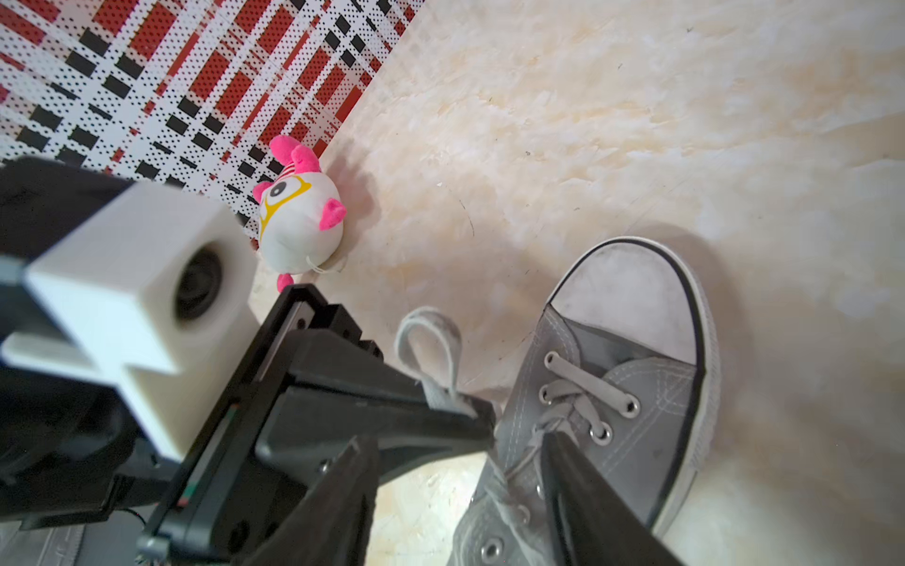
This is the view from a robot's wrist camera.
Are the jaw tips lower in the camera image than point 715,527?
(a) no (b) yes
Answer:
(a)
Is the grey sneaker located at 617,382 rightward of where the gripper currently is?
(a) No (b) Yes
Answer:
(b)
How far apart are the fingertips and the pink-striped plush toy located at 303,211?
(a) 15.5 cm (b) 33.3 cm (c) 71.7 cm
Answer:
(b)
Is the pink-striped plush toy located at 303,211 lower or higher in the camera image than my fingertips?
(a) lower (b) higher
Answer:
(b)
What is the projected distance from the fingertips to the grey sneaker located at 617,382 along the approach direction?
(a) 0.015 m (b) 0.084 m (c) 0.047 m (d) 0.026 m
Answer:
(c)
